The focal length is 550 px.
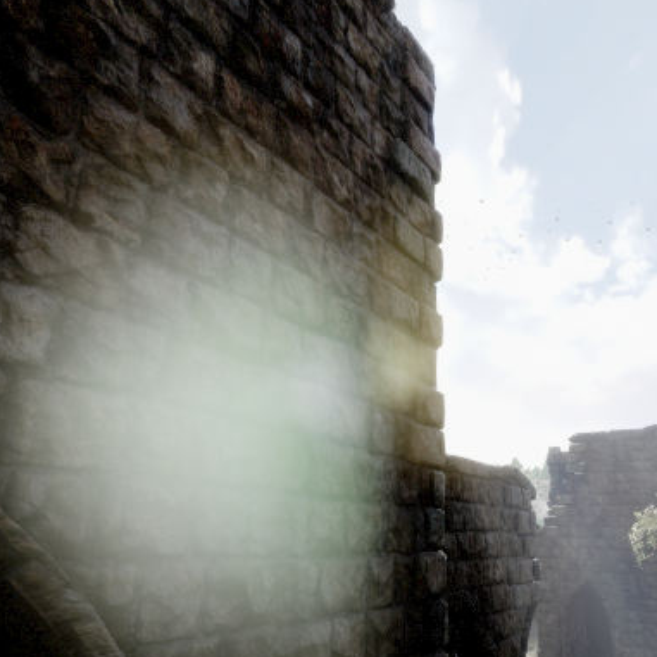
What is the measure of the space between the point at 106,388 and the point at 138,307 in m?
0.50

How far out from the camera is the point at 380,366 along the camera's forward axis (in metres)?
4.92

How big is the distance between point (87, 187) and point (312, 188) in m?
1.98

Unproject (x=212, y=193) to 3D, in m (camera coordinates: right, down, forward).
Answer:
(-0.74, -0.86, 3.76)

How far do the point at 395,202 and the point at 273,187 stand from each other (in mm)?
1849

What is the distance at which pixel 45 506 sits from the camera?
2543 millimetres

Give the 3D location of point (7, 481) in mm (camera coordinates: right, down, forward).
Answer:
(-1385, 677, 2451)

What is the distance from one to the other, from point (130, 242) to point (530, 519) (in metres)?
9.37

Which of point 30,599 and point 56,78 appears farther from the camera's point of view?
point 56,78

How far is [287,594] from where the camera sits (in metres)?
3.53

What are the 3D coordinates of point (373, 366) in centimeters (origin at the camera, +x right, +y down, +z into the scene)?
(41, 35, 484)

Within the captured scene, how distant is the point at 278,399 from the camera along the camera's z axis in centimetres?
384

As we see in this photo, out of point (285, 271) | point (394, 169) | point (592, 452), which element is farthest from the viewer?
point (592, 452)

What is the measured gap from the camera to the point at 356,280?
4.88 meters

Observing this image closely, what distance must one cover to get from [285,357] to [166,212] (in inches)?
48.5

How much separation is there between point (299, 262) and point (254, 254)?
469 millimetres

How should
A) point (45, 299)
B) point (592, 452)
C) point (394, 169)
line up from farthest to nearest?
1. point (592, 452)
2. point (394, 169)
3. point (45, 299)

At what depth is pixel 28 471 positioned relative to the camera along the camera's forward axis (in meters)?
2.52

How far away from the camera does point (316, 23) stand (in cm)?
517

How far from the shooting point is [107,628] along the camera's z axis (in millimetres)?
2619

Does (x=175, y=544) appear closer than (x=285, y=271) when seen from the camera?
Yes

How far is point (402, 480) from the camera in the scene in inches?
191

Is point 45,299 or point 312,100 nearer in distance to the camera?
point 45,299
